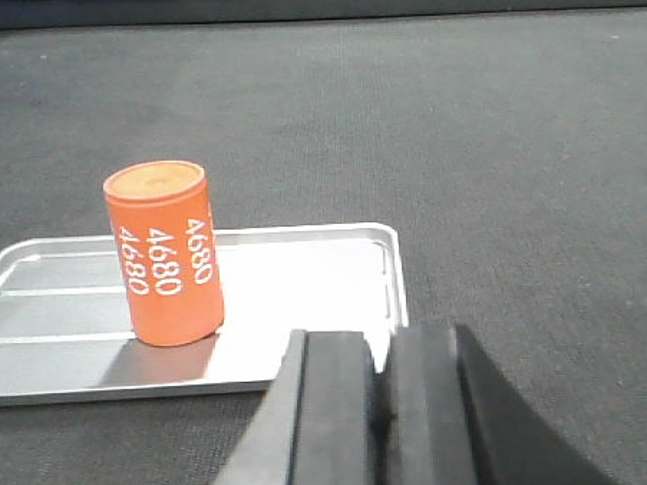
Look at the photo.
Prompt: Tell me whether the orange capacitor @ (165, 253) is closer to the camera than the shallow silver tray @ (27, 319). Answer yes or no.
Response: Yes

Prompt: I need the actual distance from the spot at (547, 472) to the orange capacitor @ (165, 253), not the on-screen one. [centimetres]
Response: Approximately 26.9 centimetres

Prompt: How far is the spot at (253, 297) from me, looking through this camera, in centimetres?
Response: Approximately 39.0 centimetres

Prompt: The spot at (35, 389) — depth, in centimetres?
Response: Approximately 33.6 centimetres

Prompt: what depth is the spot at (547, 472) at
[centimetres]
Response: Approximately 8.2 centimetres

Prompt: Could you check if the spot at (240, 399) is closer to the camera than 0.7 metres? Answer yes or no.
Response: Yes

